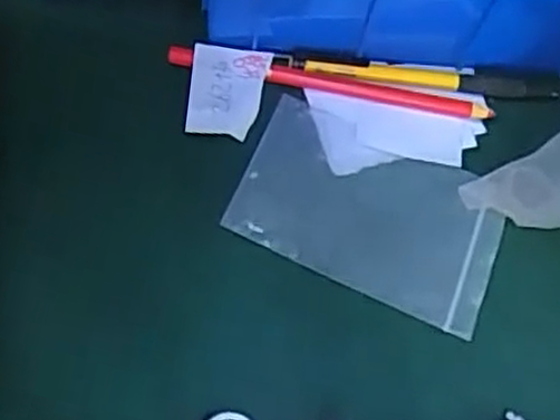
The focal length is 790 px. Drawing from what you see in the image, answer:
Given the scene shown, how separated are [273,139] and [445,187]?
8.8cm

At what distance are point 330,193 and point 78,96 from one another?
13.8 centimetres

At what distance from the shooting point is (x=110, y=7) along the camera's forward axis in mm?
424

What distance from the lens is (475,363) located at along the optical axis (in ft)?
1.206

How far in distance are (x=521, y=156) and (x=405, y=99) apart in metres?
0.064

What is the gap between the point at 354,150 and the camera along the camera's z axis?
0.401m

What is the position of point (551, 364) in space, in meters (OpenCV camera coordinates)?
(0.119, 0.066, 0.367)

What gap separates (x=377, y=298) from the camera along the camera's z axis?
376 mm

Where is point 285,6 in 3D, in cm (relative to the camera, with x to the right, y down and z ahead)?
(0.3, -11.0, 41.6)

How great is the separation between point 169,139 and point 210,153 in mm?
23

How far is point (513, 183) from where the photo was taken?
39.3 centimetres

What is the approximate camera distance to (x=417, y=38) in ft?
1.419

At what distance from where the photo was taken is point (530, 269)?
38.6cm

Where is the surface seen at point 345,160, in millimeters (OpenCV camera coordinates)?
(33, -26, 398)

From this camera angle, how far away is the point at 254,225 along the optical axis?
0.379 metres

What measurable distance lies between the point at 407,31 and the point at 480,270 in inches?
5.27

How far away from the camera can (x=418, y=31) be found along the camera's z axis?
1.405 feet
